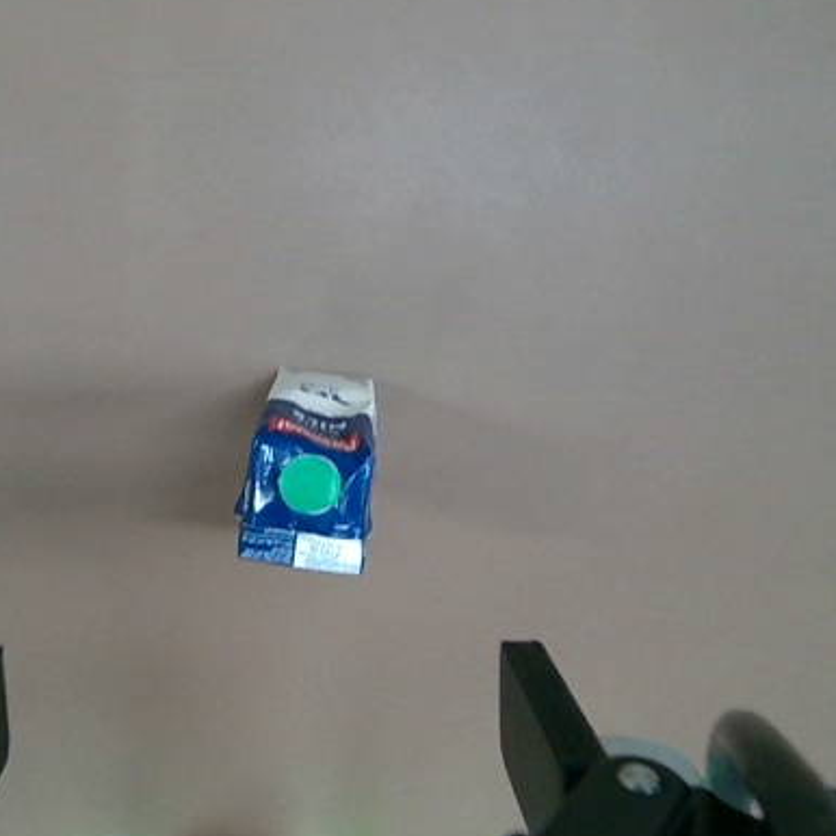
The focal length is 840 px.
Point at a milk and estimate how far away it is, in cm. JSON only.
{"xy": [308, 481], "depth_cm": 46.5}
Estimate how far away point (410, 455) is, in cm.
66.5
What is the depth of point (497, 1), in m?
0.620
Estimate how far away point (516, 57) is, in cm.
62.5
